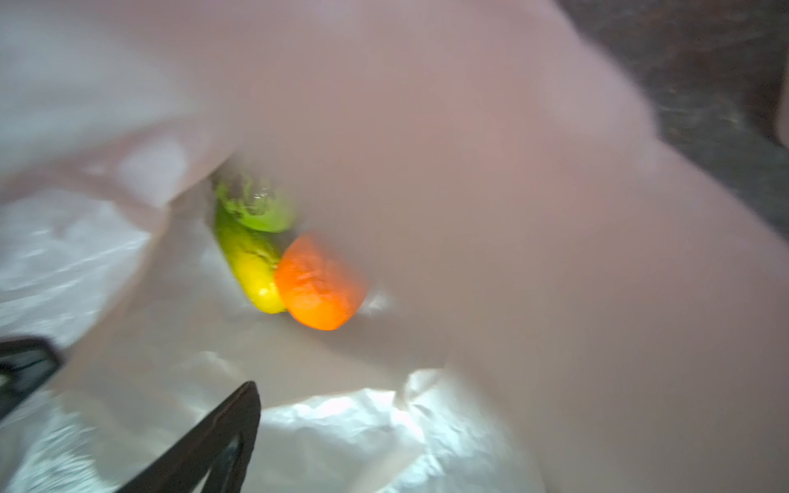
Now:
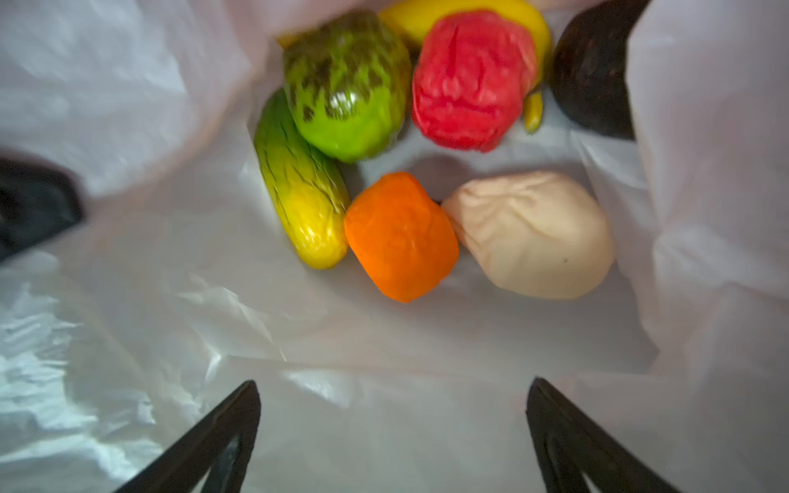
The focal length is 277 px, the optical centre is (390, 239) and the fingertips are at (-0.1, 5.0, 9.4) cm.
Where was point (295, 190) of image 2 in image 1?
[242, 259]
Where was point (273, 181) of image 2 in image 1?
[227, 255]
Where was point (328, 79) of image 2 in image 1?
[242, 191]
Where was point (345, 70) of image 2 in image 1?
[252, 182]
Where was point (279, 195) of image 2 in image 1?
[233, 265]
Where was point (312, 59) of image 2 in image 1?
[227, 179]
